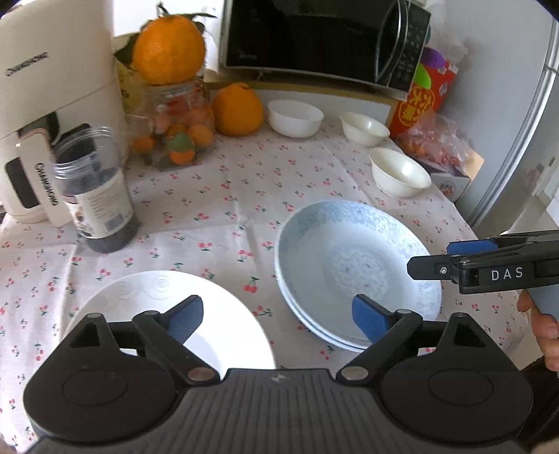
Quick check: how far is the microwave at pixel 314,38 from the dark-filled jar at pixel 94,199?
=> 47 cm
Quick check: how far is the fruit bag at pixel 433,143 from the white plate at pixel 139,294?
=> 85 cm
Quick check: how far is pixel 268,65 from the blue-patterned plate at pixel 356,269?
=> 40 cm
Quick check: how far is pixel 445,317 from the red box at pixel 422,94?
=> 78 cm
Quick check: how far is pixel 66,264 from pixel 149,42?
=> 28 cm
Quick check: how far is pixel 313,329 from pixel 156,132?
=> 32 cm
